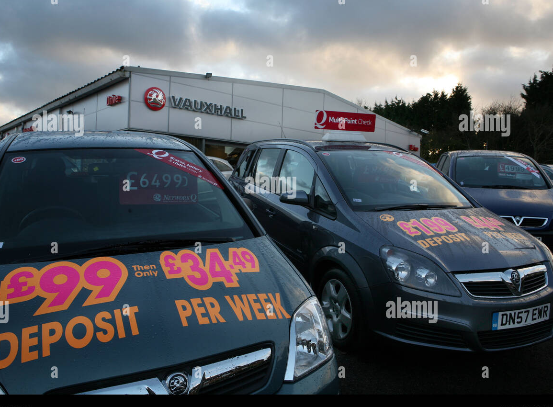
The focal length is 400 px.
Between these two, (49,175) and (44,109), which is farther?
(44,109)

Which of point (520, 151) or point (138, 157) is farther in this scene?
point (520, 151)

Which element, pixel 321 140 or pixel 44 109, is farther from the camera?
pixel 44 109

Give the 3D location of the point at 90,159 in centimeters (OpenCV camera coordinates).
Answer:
(-110, -26, 236)

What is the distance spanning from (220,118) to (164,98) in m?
3.38

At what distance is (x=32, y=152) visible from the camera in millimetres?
2321

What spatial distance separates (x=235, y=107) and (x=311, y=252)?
20.1 metres

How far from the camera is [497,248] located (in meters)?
2.85

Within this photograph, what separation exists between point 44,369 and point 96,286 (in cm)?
39

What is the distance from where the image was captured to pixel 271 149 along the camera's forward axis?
187 inches

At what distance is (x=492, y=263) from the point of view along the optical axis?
2.69 meters

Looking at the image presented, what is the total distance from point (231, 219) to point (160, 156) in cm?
70

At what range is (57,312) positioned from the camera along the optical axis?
1.45 m

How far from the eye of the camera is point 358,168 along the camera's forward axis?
12.5ft

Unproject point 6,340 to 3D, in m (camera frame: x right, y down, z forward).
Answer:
(-0.91, 0.46, 1.33)

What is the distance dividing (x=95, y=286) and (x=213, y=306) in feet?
1.58

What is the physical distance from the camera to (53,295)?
5.01 feet

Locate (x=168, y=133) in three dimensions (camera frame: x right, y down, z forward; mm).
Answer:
(-5390, -3483, 20074)

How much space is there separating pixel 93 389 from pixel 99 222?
37.1 inches

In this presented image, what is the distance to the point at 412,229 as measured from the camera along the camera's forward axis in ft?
9.73

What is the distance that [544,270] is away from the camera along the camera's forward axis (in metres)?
2.87
